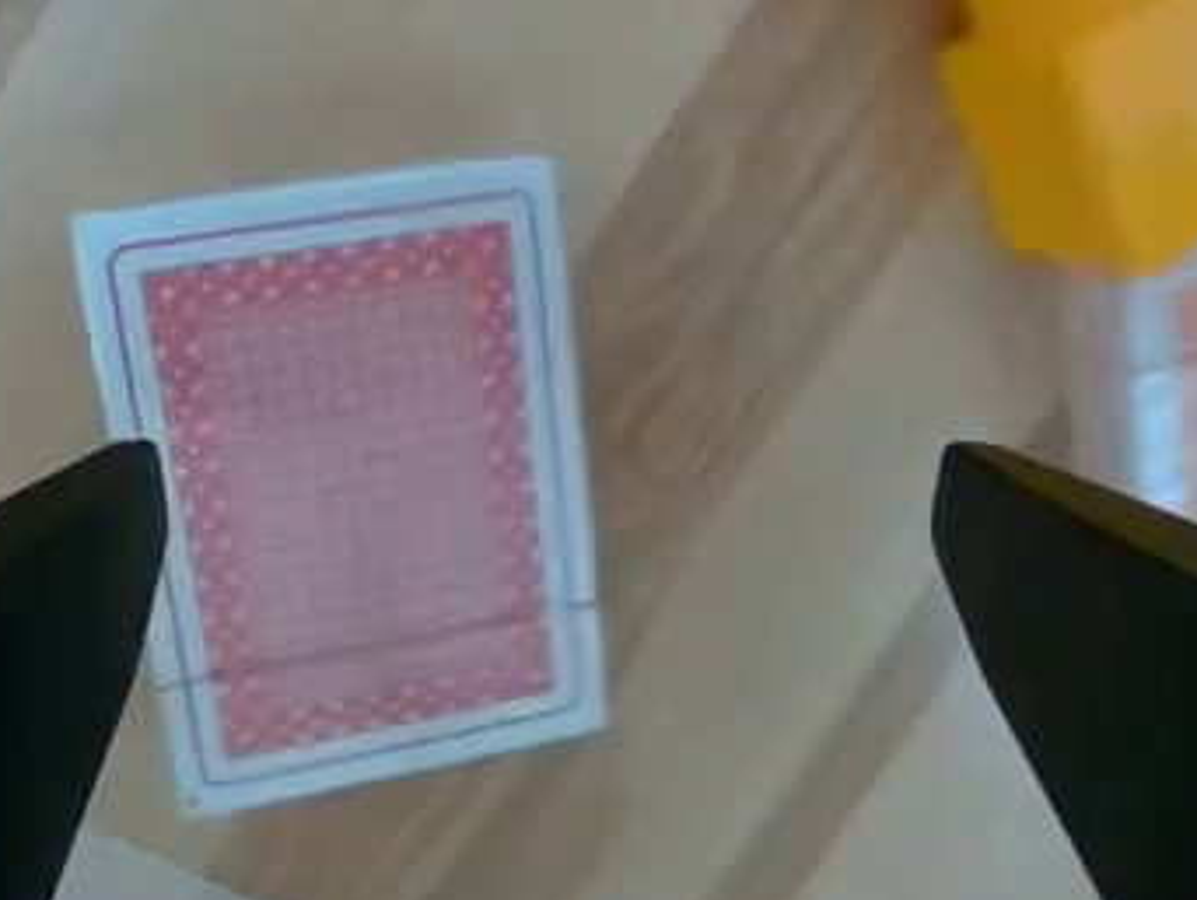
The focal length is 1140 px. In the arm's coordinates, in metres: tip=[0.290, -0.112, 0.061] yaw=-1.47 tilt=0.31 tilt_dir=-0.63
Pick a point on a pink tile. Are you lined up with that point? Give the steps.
Pink tile: pixel (351, 474)
Going straight down, the gripper lands at: (456, 390)
Offset right in the image ≈ -0.015 m
Offset up in the image ≈ -0.012 m
Image right, in the arm's axes = (cos(yaw), sin(yaw)) = (cos(-1.47), sin(-1.47)) = (0.101, -0.995)
Image up, in the arm's axes = (-sin(yaw), cos(yaw)) = (0.995, 0.101)
Move = offset right * image right + offset up * image up = -0.015 * (0.101, -0.995) + (-0.012) * (0.995, 0.101) = (-0.013, 0.014) m
Goal = tip + move = (0.290, -0.112) + (-0.013, 0.014) = (0.277, -0.098) m
Length of the move = sqrt((-0.013)^2 + 0.014^2) = 0.019 m
Lined up (within 0.02 m)? 0.019 < 0.02, so yes
